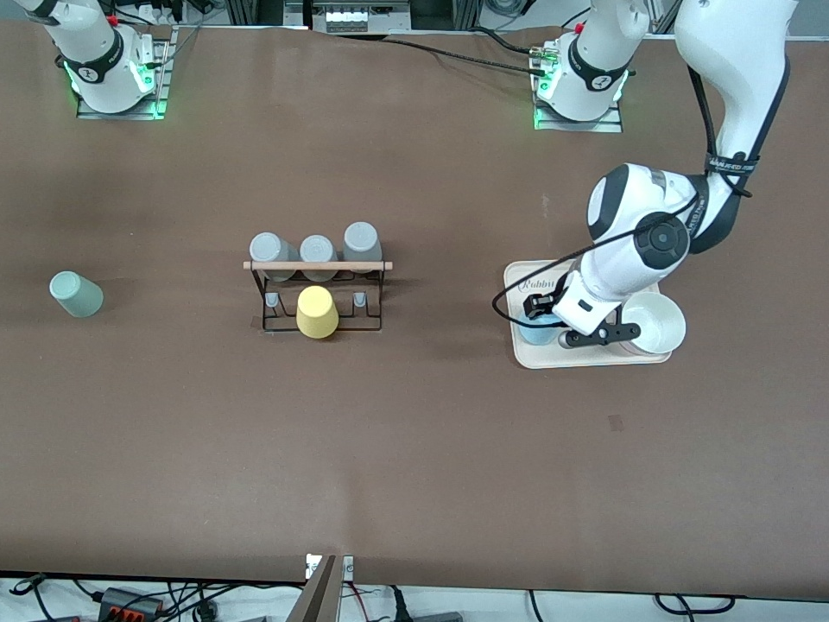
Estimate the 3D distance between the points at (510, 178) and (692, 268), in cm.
40.8
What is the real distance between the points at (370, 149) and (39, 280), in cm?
74.3
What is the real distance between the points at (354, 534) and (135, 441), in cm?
43.2
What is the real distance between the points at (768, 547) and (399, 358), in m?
0.715
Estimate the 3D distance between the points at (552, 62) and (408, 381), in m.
0.795
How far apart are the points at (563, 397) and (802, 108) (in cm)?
91.2
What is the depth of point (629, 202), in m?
0.722
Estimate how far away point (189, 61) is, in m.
1.318
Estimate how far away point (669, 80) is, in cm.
130.0
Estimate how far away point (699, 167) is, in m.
1.224
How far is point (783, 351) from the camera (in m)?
1.092
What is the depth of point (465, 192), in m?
1.206
